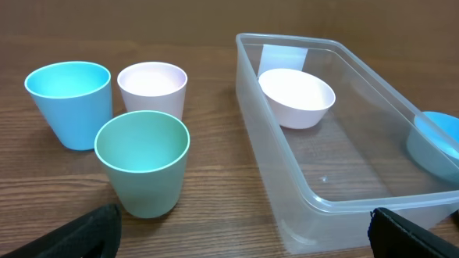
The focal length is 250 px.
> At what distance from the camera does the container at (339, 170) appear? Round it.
34 cm
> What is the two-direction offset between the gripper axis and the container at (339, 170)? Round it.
right: 12 cm, down: 13 cm
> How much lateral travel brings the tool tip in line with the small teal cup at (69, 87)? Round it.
left: 21 cm
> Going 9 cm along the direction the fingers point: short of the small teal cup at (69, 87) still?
yes
